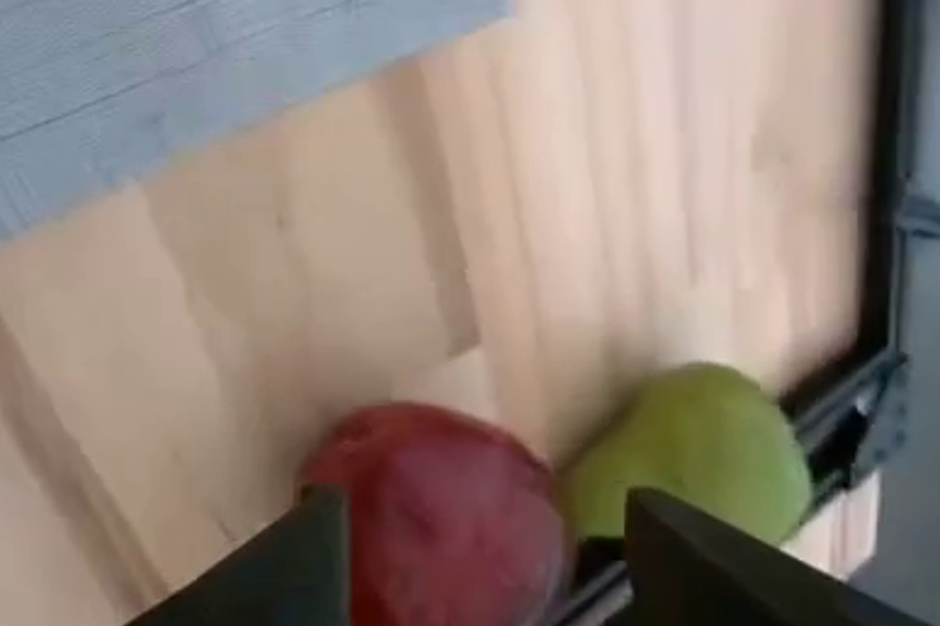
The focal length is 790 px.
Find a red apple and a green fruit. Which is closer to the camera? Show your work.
Red apple: at (431, 535), depth ≈ 21.0 cm
Green fruit: at (698, 459), depth ≈ 29.7 cm
Depths: 21.0 < 29.7
Answer: red apple
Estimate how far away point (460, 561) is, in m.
0.211
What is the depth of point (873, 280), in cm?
43.2
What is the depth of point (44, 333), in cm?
19.6
